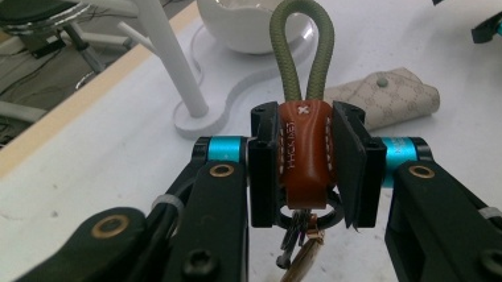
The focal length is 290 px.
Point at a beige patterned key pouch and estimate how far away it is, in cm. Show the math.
Position in the image: (395, 99)
Edge pixels: (375, 72), (389, 124)
Size in pixels = √((389 - 375)² + (124 - 72)²) = 54 px
Real size ≈ 5.2 cm
Distance from the camera = focal length · real size / size in pixels = 290 · 5.2 / 54 = 27.9 cm
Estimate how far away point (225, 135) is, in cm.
29.6
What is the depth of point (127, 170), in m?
0.277
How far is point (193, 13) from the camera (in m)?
0.468
